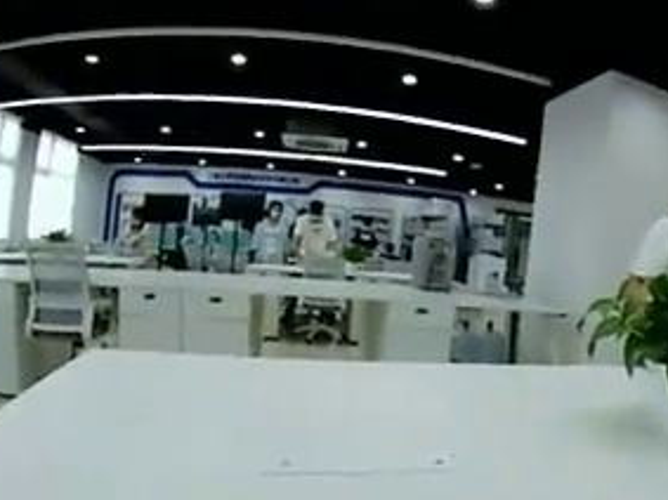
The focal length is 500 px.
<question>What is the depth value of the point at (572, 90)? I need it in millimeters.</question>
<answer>~3381 mm.</answer>
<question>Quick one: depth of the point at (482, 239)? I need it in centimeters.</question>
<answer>~526.3 cm.</answer>
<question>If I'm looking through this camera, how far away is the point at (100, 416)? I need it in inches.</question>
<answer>~26.2 in.</answer>
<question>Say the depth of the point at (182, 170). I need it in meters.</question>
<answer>~6.358 m.</answer>
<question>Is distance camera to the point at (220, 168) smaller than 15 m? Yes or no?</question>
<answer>Yes.</answer>
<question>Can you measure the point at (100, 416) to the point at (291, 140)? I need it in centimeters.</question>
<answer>~537.9 cm.</answer>
